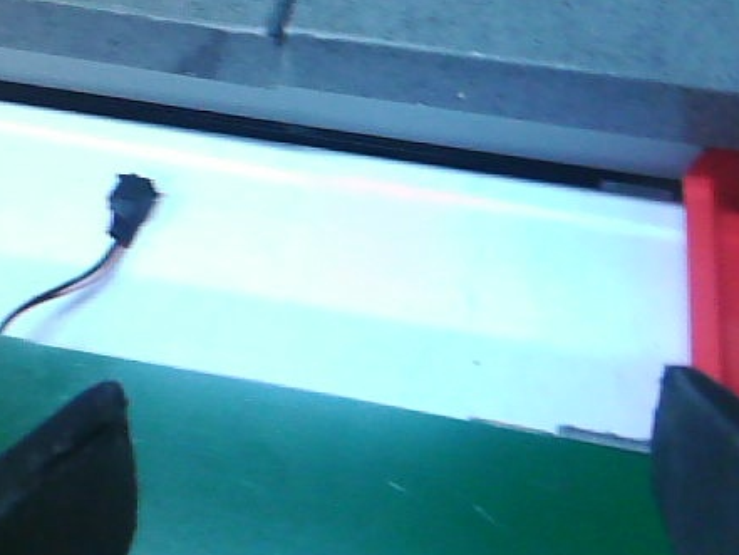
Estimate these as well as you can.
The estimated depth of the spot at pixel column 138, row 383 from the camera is 12.7 inches.
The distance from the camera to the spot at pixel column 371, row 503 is 11.6 inches.
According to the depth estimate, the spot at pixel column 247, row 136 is 18.9 inches from the camera.
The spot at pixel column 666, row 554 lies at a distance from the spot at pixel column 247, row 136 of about 12.5 inches.
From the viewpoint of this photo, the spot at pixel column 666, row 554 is 11.0 inches away.
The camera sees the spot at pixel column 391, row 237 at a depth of 17.2 inches.
